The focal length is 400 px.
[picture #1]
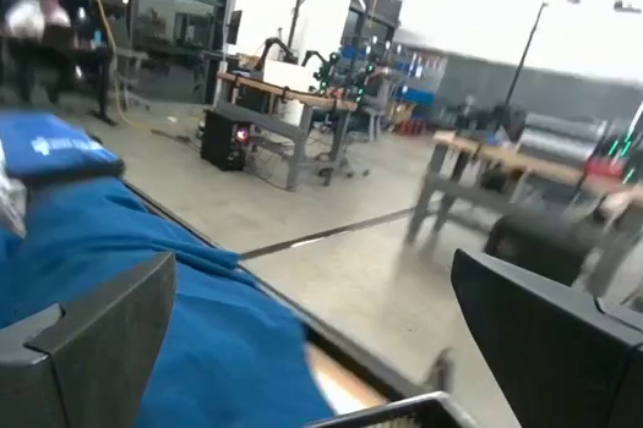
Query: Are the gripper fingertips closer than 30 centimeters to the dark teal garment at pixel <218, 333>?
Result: Yep.
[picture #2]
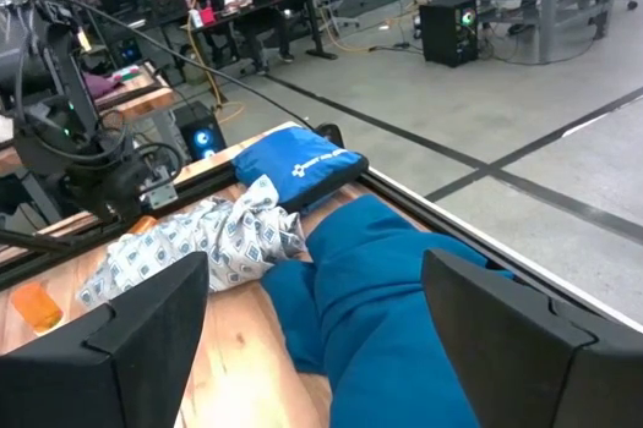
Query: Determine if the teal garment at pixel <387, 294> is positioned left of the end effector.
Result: Nope.
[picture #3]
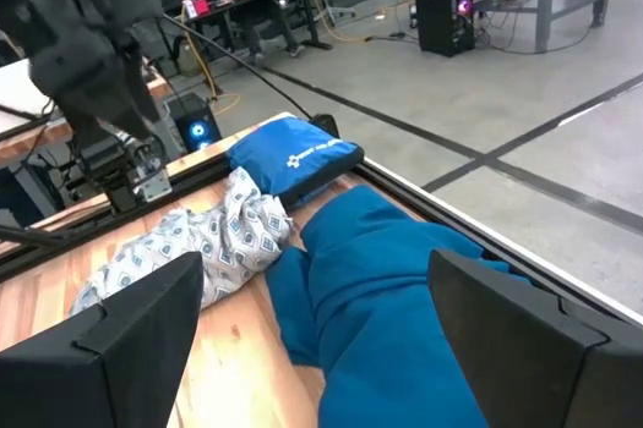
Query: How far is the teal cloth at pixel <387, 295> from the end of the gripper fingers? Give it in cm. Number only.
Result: 24.8
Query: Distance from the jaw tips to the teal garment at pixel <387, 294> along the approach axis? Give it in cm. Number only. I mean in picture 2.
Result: 20.1
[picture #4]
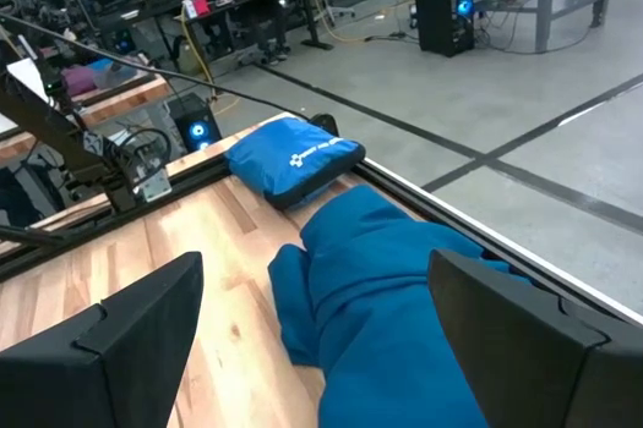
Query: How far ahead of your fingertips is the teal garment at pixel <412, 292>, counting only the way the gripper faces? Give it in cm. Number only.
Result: 19.3
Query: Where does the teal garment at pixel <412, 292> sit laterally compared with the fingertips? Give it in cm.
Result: right by 9.4
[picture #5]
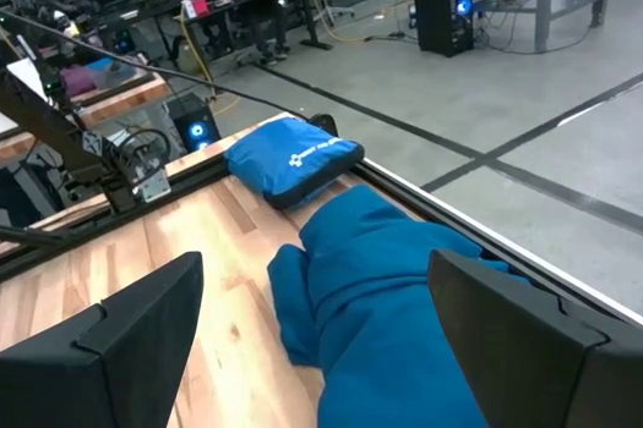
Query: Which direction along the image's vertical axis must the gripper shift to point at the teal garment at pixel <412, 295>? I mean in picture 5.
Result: down
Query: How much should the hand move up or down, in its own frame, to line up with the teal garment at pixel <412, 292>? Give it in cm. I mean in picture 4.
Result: down by 13.0
